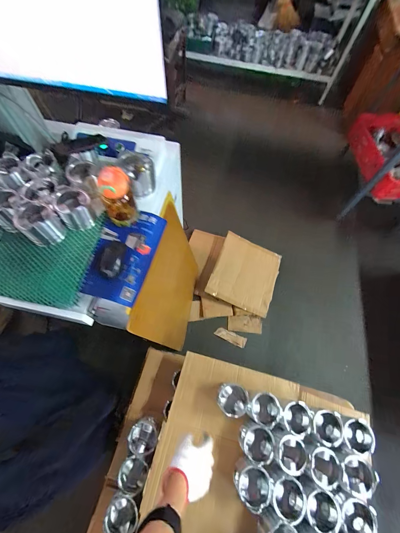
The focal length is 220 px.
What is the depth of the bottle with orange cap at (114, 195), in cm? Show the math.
Opposite edges: (109, 165), (126, 225)
True span ≈ 17.3 cm
Span in the image = √((126 − 109)² + (225 − 165)²) = 62 px
Distance from the camera = focal length × true span / span in the image = 220 × 17.3 / 62 = 61.4 cm
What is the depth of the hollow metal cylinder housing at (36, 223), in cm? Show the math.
Opposite edges: (17, 207), (61, 242)
True span ≈ 15.0 cm
Span in the image = √((61 − 17)² + (242 − 207)²) = 56 px
Distance from the camera = focal length × true span / span in the image = 220 × 15.0 / 56 = 58.9 cm
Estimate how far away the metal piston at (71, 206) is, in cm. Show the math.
Opposite edges: (74, 187), (74, 230)
True span ≈ 12.0 cm
Span in the image = 230 − 187 = 43 px
Distance from the camera = focal length × true span / span in the image = 220 × 12.0 / 43 = 61.4 cm
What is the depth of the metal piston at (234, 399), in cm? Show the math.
Opposite edges: (233, 384), (233, 418)
True span ≈ 11.2 cm
Span in the image = 418 − 384 = 34 px
Distance from the camera = focal length × true span / span in the image = 220 × 11.2 / 34 = 72.5 cm
